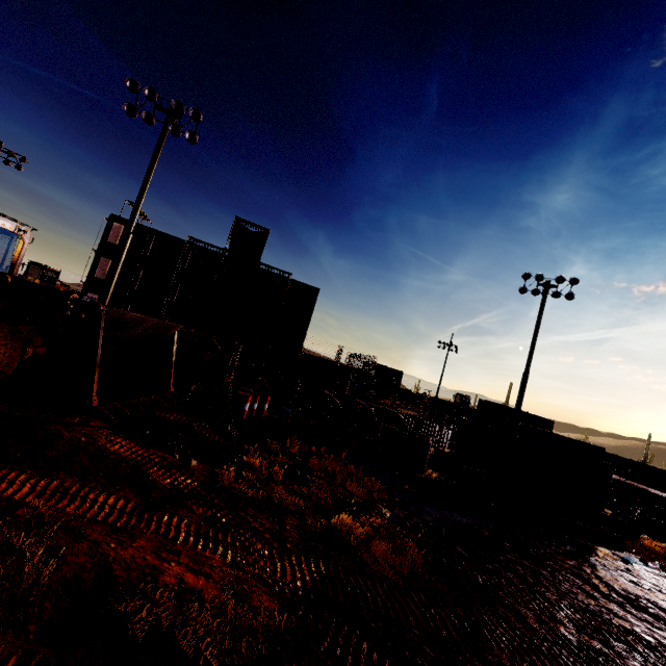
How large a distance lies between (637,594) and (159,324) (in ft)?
42.8

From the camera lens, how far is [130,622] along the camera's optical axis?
10.6 ft

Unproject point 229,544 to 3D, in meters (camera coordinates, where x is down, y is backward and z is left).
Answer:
(3.14, -4.93, 1.53)

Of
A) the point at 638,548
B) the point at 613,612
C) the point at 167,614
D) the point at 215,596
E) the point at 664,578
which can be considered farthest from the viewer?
the point at 638,548

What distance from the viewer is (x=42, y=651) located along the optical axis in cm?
279

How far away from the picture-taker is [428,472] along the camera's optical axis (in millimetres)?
13086

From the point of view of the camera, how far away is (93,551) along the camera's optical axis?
3.96m

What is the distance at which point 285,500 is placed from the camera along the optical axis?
6.93m

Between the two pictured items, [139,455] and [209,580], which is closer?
[209,580]

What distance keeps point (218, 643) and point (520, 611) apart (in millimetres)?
5006

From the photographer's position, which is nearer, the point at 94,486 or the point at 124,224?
the point at 94,486

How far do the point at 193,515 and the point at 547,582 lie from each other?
714cm

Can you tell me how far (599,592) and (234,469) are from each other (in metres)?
8.05

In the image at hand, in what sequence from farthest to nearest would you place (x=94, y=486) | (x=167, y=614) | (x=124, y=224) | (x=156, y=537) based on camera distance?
(x=124, y=224) → (x=94, y=486) → (x=156, y=537) → (x=167, y=614)

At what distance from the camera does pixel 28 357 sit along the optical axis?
9.81 metres

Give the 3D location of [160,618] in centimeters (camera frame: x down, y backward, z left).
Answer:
(285, -333, 172)

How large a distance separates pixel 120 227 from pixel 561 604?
4658 cm

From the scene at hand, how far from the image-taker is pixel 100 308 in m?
8.97

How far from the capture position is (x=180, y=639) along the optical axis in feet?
10.5

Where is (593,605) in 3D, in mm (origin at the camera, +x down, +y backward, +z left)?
(5213, -6379, -4993)

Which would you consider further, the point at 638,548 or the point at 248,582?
the point at 638,548

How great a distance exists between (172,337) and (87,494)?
250 inches

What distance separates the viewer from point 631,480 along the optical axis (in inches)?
1407
